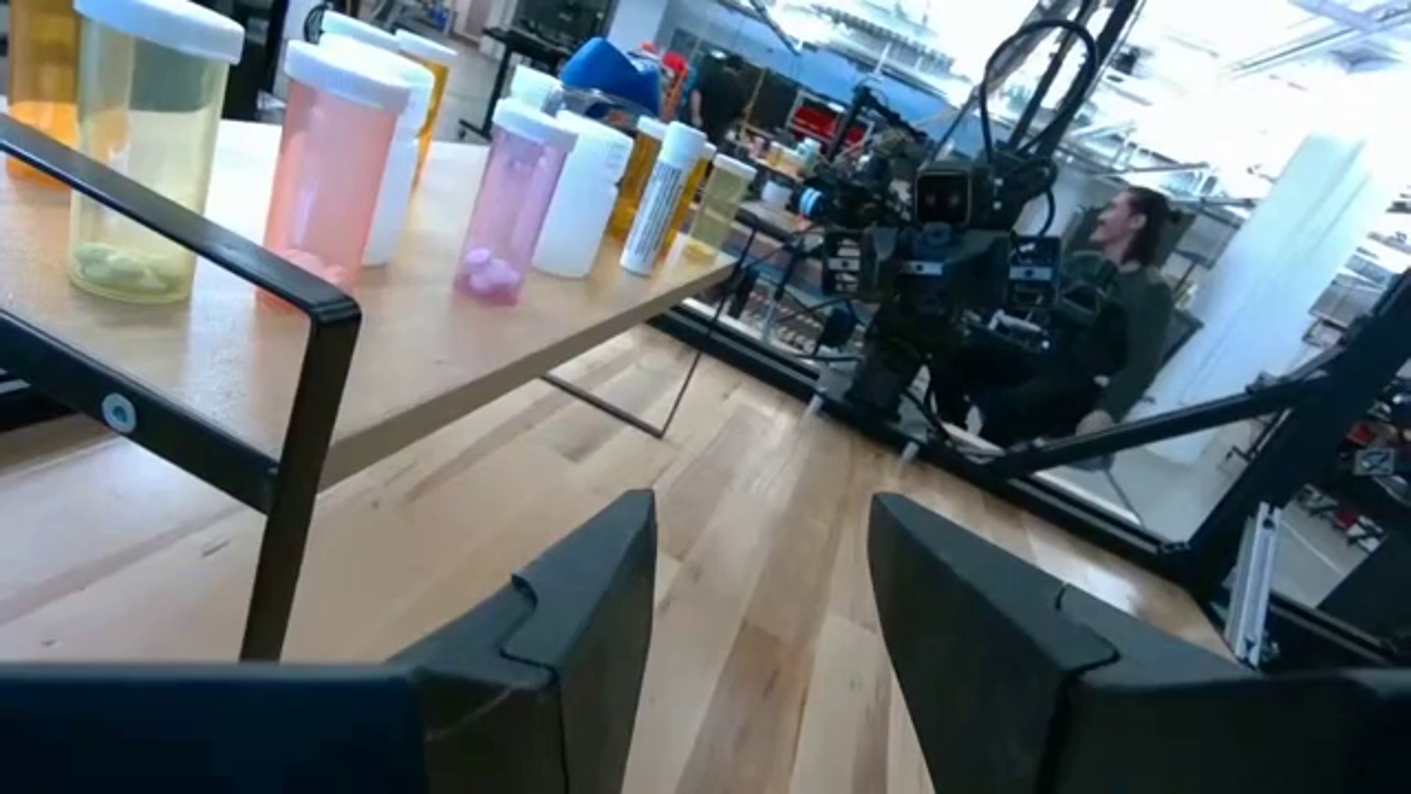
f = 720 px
Q1. To bring the camera into contact with one of the white cap at (336, 73) or the white bottle at (585, 195), which needs less travel?
A1. the white cap

Q2. If I tell you to grab whichever is farther right in the image, which do you take, the white cap at (336, 73) or the white bottle at (585, 195)?
A2. the white bottle

Q3. If you cut out the white cap at (336, 73) and the white bottle at (585, 195) and pasted them in a row reversing their left-to-right order, which would be leftmost, the white bottle at (585, 195) or the white cap at (336, 73)?
A3. the white bottle

Q4. Would the white cap at (336, 73) need a longer hook than the white bottle at (585, 195) to pull it in to the camera?
A4. no

